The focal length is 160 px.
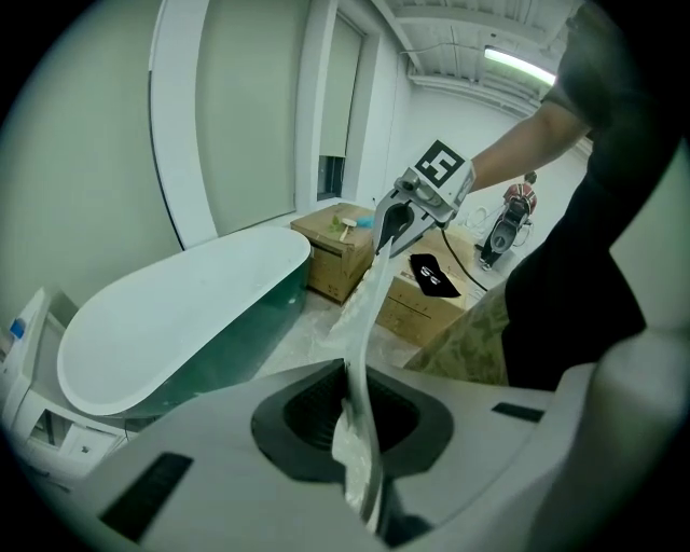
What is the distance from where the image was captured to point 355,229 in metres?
1.09

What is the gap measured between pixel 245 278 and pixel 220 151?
834mm

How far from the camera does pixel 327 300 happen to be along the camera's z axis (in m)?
1.28

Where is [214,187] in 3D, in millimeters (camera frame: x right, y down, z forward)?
(-808, -555, 766)

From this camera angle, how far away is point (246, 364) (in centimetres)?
63.2

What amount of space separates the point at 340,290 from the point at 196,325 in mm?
940

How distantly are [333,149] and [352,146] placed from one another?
0.27 m

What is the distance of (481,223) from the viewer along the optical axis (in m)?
2.33

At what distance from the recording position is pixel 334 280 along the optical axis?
1.10 metres

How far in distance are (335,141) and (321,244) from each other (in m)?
1.46

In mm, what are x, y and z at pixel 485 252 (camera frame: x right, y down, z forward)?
(2289, -397, 2172)

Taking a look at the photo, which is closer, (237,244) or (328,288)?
(237,244)

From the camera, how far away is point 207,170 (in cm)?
68.2

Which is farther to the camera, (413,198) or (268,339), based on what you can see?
(268,339)

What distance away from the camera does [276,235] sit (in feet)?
3.36

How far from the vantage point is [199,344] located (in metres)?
0.34

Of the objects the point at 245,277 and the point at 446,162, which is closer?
the point at 446,162
